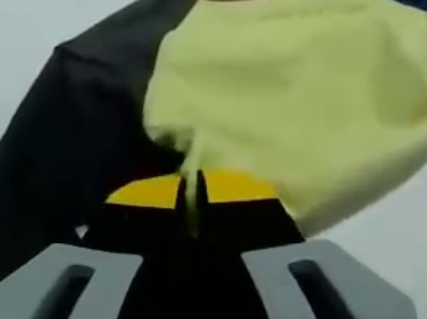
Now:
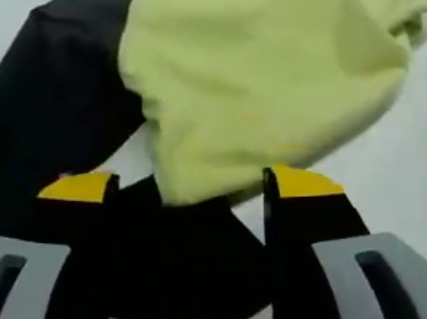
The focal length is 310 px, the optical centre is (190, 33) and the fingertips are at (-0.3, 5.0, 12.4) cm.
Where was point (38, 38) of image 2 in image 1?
[61, 76]
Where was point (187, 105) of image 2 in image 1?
[215, 160]
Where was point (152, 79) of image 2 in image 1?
[179, 128]
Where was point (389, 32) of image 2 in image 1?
out of view
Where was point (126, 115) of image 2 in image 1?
[150, 166]
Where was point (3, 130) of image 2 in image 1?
[21, 175]
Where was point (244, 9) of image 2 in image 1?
[279, 49]
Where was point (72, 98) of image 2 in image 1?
[94, 145]
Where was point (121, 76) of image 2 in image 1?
[147, 126]
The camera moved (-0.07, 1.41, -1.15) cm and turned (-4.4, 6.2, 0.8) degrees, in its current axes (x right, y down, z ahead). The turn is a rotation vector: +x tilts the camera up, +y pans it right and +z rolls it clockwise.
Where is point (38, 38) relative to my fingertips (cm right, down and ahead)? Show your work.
In image 1: (61, 76)
Lens distortion: too large to triangulate
Depth ~ 20.7 cm
Right of the camera ~ -11.1 cm
Down from the camera ~ 0.4 cm
Offset = (right, down, depth) - fingertips = (-11.1, 0.4, 20.7) - (-0.3, 5.0, 12.4) = (-10.8, -4.6, 8.3) cm
Between the fingers? no
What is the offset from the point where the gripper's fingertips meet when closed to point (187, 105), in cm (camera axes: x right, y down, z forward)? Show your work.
In image 1: (215, 160)
Lens distortion: too large to triangulate
Depth ~ 17.0 cm
Right of the camera = (x - centre x) * depth / focal length = (187 - 190) * 17.0 / 310 = -0.2 cm
Down from the camera = (y - centre y) * depth / focal length = (105 - 33) * 17.0 / 310 = 3.9 cm
Offset = (right, down, depth) - fingertips = (-0.2, 3.9, 17.0) - (-0.3, 5.0, 12.4) = (0.1, -1.1, 4.6) cm
Between the fingers? no
